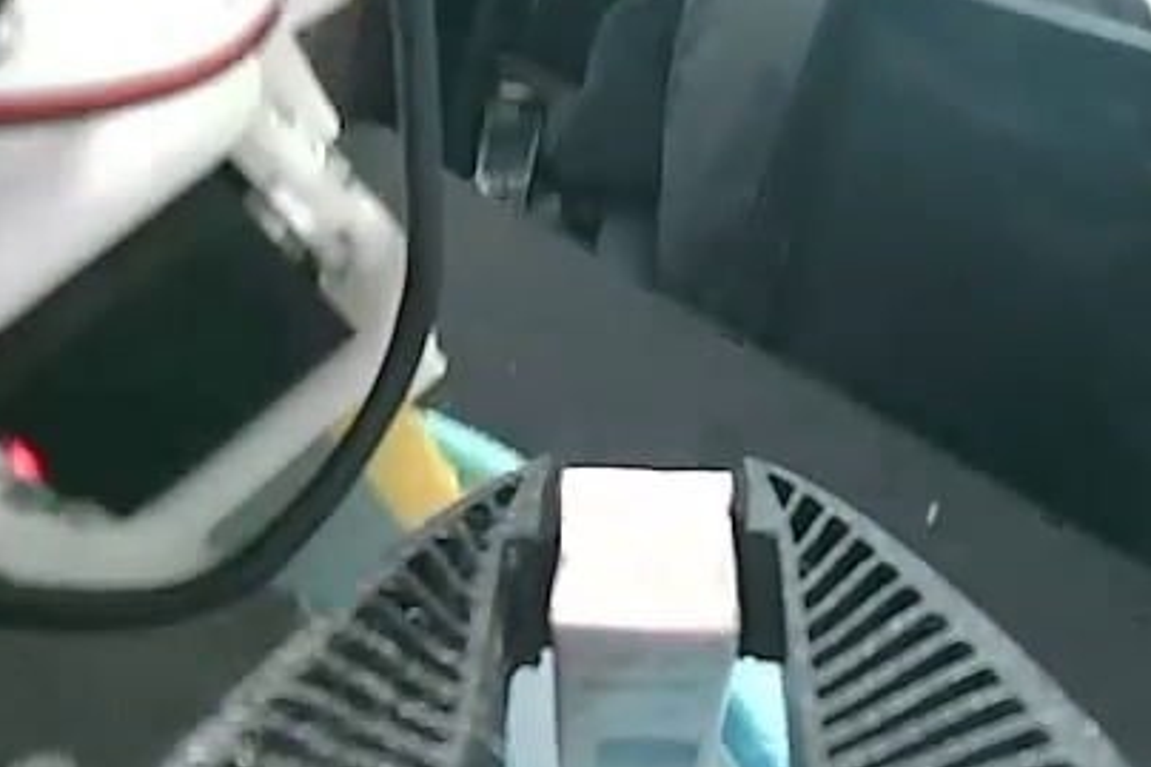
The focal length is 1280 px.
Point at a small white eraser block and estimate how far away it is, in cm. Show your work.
Location: (645, 580)
Endpoints: (556, 664), (730, 664)
Apparent size = 730 - 556 = 174 px
Actual size ≈ 1.6 cm
Distance from the camera = focal length · actual size / apparent size = 1280 · 1.6 / 174 = 11.8 cm
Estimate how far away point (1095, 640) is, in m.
0.424
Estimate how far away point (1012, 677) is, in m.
0.096
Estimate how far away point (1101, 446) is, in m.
0.731
